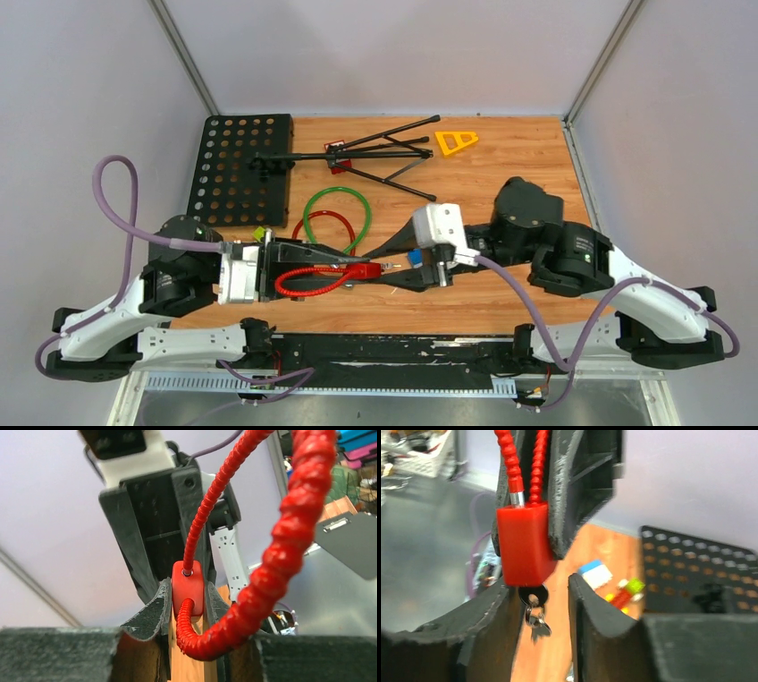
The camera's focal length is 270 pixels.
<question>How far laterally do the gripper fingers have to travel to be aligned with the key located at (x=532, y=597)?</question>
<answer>The left/right displacement of the key located at (x=532, y=597) relative to the tool tip is 4 mm left.</answer>
